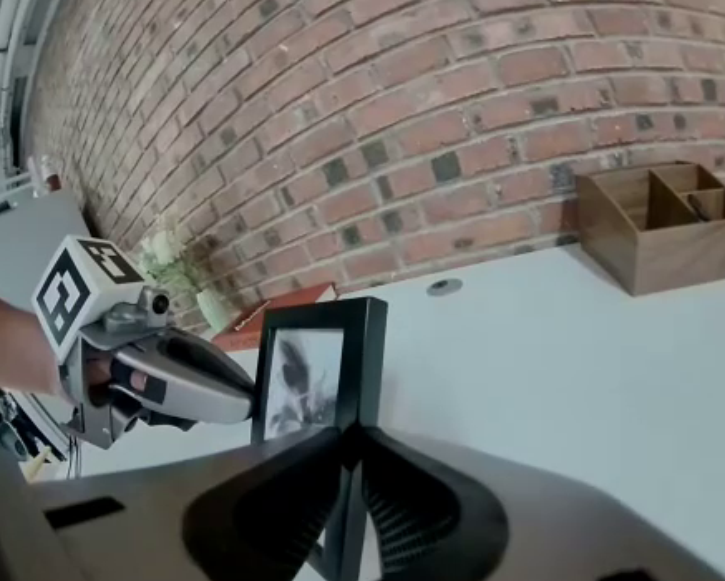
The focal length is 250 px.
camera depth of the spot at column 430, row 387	9 inches
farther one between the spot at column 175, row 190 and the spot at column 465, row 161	the spot at column 175, row 190
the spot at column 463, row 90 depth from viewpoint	12 inches
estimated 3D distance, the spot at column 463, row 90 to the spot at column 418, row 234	10 inches
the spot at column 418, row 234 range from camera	17 inches
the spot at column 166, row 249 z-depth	20 inches
